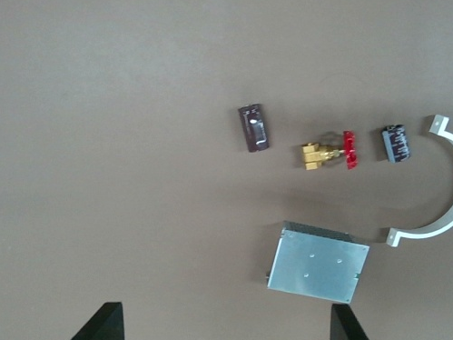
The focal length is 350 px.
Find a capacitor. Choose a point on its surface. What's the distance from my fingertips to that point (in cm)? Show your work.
Where the fingertips would meet: at (226, 323), depth ≈ 16.4 cm
Capacitor: at (397, 141), depth ≈ 47.7 cm
Forward = object depth - fingertip depth = 47.7 - 16.4 = 31.3 cm
Right of the fingertips ≈ 21.2 cm
Down from the fingertips ≈ -12.9 cm
Distance = sqrt(forward^2 + right^2 + down^2) = sqrt(31.3^2 + 21.2^2 + (-12.9)^2) = 39.9 cm
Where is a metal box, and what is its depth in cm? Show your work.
Position in the image: (318, 267)
Edges: (275, 254), (360, 272)
Size in the image = sqrt((360 - 275)^2 + (272 - 254)^2) = 87 px
Actual size ≈ 13.0 cm
Distance from the camera = focal length * actual size / size in the image = 350 * 13.0 / 87 = 52.3 cm
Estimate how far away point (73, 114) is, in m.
0.490
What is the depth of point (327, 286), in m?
0.525
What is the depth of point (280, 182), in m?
0.521
